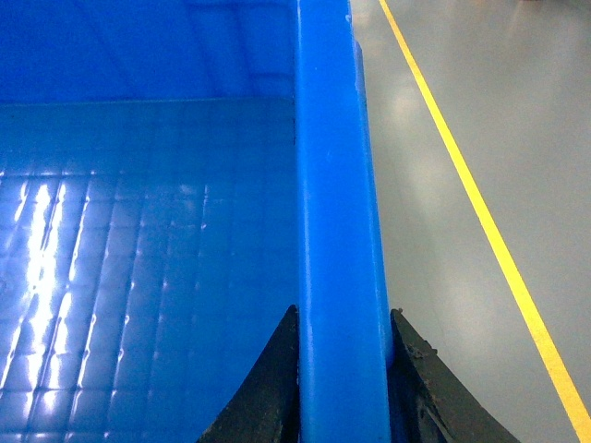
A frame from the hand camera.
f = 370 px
Measured from the camera, pixel (523, 297) is 1226 mm away.
Measured from the camera, pixel (282, 199) is 250 mm away.
Measured from the camera, pixel (211, 281) is 231 mm away.
Measured from the camera, pixel (330, 410) is 64 mm away.
